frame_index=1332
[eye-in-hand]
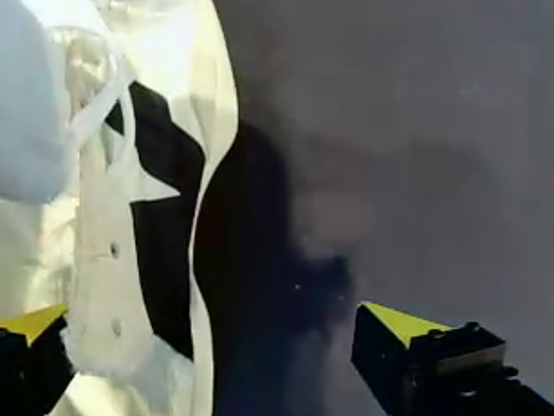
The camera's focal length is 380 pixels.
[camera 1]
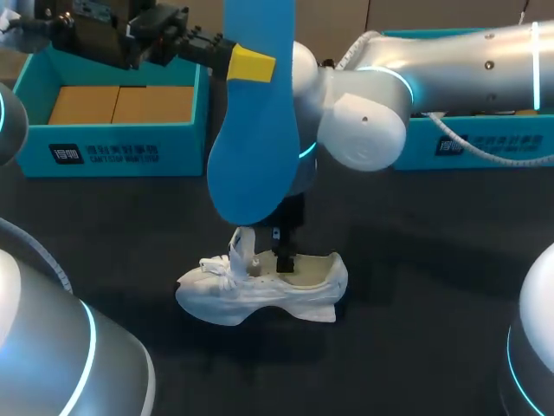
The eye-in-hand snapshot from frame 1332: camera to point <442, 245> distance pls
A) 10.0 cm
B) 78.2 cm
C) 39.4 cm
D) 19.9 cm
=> D
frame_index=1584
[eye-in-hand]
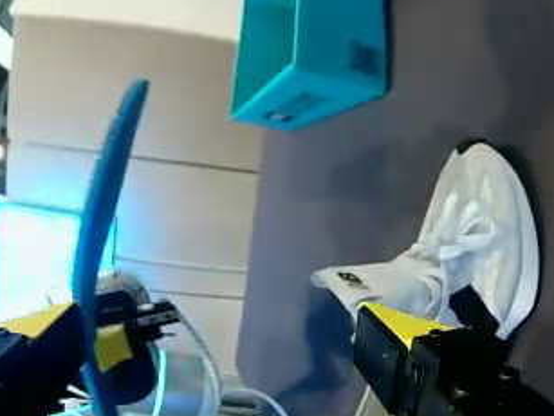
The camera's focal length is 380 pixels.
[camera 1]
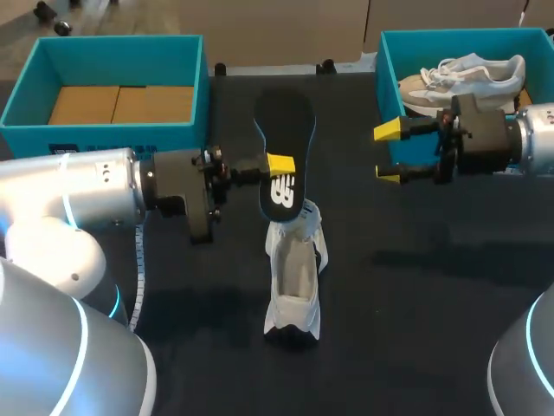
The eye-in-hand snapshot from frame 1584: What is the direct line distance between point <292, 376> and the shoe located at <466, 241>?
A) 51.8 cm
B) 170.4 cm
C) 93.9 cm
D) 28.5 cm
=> A
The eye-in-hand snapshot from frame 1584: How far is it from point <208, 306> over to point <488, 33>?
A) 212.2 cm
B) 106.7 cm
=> A
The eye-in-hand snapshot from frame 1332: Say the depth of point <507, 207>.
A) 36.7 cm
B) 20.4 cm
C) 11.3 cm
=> B
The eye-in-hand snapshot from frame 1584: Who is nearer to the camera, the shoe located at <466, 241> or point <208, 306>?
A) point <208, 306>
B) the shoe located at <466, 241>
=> B
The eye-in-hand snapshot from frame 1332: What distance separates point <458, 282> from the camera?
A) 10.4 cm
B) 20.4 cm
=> B
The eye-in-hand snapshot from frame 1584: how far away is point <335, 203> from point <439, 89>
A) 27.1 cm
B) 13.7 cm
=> A
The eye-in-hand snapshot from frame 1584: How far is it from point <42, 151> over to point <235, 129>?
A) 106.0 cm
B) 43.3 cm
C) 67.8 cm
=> A
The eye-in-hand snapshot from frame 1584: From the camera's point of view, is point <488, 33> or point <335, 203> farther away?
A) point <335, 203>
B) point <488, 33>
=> A
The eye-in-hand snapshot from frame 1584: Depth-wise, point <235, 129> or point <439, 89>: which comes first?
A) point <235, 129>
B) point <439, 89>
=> B
